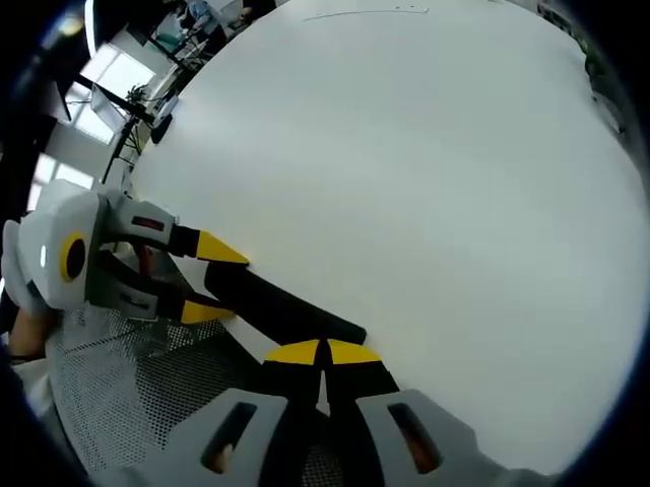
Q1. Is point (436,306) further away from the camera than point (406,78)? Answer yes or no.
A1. No

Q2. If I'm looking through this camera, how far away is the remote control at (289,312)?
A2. 5.7 inches

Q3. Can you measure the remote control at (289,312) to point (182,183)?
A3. 10.5 inches

